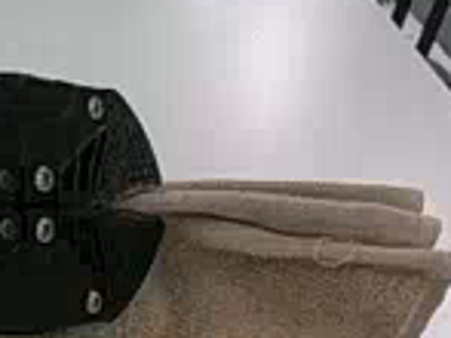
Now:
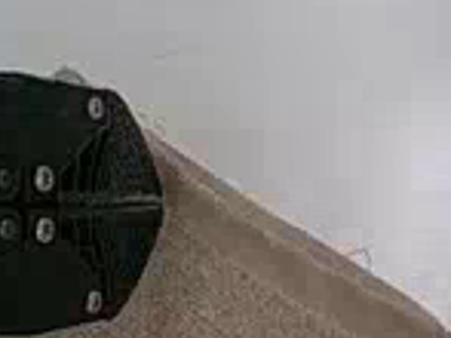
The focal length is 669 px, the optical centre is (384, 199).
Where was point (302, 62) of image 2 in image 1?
[225, 129]
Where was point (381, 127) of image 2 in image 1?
[304, 159]
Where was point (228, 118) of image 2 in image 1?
[179, 174]
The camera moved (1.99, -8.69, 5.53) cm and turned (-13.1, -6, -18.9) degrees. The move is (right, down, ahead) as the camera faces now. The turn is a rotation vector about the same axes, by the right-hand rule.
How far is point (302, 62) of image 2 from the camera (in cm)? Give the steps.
Same point in image 1: (225, 129)
Lens distortion: small
With the camera's turn undone = (225, 129) rotated by (13.1, 6, 18.9) degrees = (347, -66)
Disparity in y = -66 - 62 = -128 px
Pixels from centre = -66 - 199 = -265 px
Depth = (focal length × move down - pixels from centre × move ahead) / disparity = (669 × (-8.69) - (-265) × 5.53) / (-128) = (-5813.61 - (-1465.45)) / (-128) = -4348.16 / (-128) = 34.0 cm
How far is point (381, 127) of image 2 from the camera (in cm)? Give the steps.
Same point in image 1: (304, 159)
Lens distortion: small
With the camera's turn undone = (304, 159) rotated by (13.1, 6, 18.9) degrees = (415, -9)
Disparity in y = -9 - 127 = -136 px
Pixels from centre = -9 - 199 = -208 px
Depth = (focal length × move down - pixels from centre × move ahead) / disparity = (669 × (-8.69) - (-208) × 5.53) / (-136) = (-5813.61 - (-1150.24)) / (-136) = -4663.37 / (-136) = 34.3 cm
